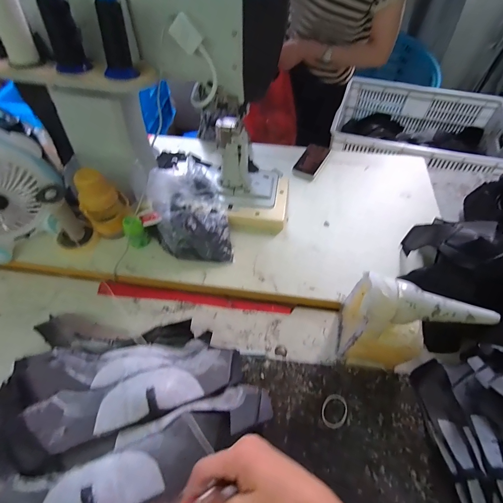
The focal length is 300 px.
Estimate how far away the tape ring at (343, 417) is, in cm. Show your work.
Opposite edges: (334, 393), (334, 429)
Real size across the line of sight ≈ 6.4 cm
Size in the image = 429 − 393 = 36 px
Depth = focal length × real size / size in the image = 300 × 6.4 / 36 = 53.3 cm
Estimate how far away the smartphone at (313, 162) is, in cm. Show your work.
Opposite edges: (321, 146), (300, 177)
Real size across the line of sight ≈ 11.7 cm
Size in the image = √((321 − 300)² + (177 − 146)²) = 37 px
Depth = focal length × real size / size in the image = 300 × 11.7 / 37 = 94.9 cm
